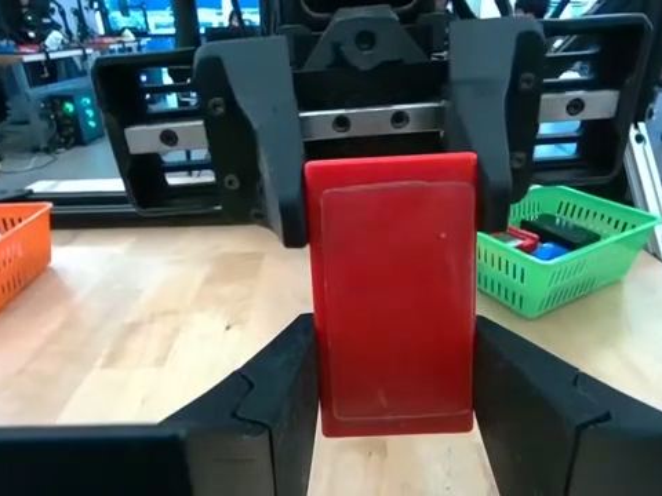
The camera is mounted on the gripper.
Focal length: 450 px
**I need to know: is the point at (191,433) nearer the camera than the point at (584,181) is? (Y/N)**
Y.

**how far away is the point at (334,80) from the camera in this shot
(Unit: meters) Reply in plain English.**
It's about 0.154 m away.

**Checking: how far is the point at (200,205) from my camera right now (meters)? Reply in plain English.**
The depth is 0.175 m.

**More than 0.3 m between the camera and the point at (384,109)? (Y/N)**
N.

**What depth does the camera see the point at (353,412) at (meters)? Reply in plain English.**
Roughly 0.095 m.

